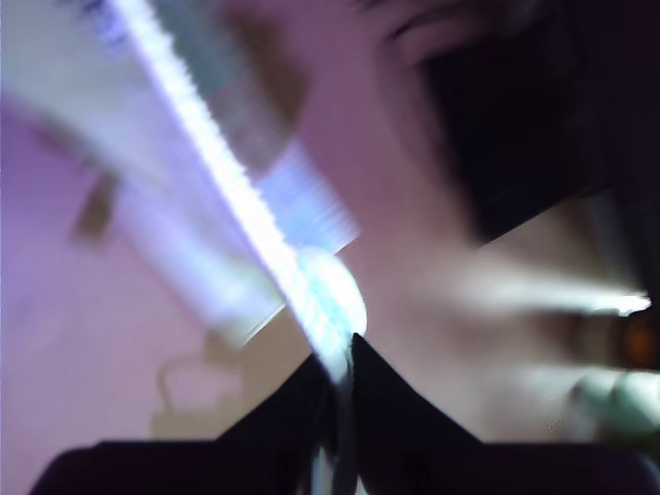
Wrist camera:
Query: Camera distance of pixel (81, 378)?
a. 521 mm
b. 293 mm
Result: b
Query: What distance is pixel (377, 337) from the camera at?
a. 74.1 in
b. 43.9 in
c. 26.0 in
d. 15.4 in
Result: d
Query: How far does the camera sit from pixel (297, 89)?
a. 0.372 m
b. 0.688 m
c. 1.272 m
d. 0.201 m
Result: a
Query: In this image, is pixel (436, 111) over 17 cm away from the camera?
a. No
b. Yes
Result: b
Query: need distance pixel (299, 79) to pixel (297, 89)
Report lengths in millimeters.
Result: 8 mm.
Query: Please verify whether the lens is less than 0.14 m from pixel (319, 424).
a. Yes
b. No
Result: a
